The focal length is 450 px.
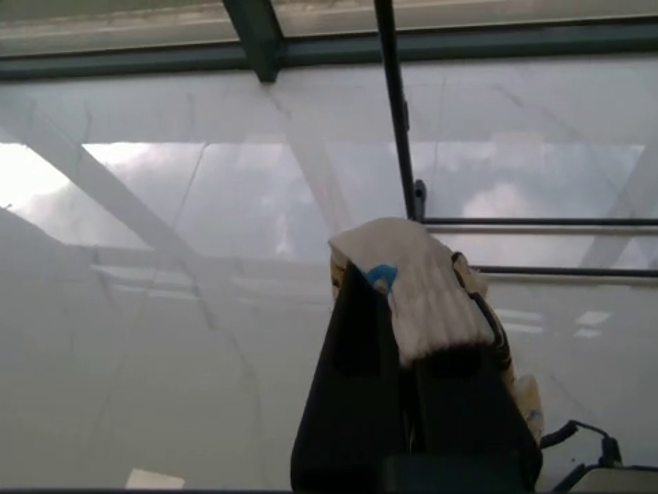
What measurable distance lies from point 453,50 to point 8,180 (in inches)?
68.55

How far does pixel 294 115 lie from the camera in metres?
1.61

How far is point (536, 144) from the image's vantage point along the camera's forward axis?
1328mm

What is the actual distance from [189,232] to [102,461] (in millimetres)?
689

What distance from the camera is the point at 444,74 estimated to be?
5.019ft

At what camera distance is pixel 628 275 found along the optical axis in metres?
1.08

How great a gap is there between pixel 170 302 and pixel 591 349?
1.15 m

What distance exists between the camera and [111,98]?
1.89 m

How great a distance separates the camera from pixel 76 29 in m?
1.88

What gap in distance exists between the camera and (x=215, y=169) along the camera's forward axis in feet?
5.18

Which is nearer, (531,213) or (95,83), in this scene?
(531,213)

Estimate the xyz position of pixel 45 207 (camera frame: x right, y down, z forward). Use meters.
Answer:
(-1.026, -0.142, 1.656)

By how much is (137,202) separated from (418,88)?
105.9cm

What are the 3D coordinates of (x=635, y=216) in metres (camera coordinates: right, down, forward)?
(0.827, -0.083, 1.158)

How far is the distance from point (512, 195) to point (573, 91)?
438mm

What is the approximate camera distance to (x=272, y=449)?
3.530 feet

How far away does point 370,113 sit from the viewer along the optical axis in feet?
5.03

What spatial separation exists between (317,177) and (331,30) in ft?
1.98

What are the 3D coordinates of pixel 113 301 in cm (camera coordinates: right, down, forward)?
(-65.7, 16.5, 138.7)

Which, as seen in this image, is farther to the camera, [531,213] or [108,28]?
[108,28]

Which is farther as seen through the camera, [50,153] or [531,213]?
[50,153]
